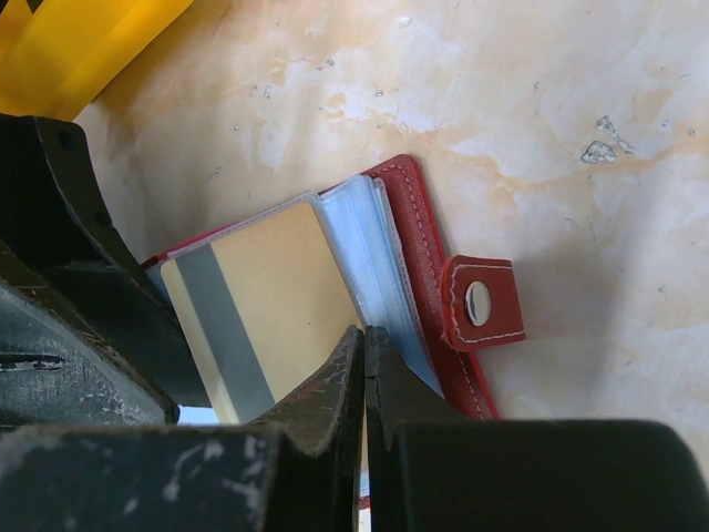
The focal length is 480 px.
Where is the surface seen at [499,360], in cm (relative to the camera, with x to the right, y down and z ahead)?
(4.2, 2.8, 13.7)

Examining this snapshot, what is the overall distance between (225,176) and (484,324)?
11.9 cm

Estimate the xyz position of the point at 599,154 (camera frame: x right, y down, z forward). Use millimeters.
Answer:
(63, -28, 118)

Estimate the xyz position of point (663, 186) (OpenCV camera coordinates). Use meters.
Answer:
(0.075, -0.019, 0.111)

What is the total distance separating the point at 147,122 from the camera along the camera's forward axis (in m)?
0.213

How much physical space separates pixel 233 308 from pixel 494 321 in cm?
8.3

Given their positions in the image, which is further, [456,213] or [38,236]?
[38,236]

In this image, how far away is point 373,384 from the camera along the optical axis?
0.326 feet

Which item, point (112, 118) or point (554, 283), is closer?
point (554, 283)

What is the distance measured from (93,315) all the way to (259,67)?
106 mm

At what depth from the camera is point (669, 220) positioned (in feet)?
0.365

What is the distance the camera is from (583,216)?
0.122m

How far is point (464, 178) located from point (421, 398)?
2.91 inches

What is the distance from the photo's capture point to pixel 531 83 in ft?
0.414

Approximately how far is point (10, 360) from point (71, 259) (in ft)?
0.151

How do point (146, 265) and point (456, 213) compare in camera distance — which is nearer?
point (456, 213)

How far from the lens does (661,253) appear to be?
0.113 m

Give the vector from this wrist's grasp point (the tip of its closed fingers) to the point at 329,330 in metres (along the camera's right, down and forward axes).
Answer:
(-0.012, -0.001, 0.004)

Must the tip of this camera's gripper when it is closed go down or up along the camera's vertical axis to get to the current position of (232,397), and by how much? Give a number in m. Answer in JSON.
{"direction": "down", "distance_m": 0.022}

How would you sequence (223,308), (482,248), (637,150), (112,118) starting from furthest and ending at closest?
1. (112,118)
2. (223,308)
3. (482,248)
4. (637,150)

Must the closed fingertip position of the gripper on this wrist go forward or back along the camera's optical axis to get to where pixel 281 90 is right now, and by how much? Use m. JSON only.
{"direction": "forward", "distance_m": 0.023}

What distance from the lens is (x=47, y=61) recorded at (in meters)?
0.189

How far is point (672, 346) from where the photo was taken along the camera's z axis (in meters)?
0.113

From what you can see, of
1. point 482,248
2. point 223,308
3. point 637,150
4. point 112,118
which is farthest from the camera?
point 112,118

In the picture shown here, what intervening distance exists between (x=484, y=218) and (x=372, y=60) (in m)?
0.062

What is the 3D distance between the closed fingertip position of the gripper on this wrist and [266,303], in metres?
0.034

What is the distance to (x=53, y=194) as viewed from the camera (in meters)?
0.171
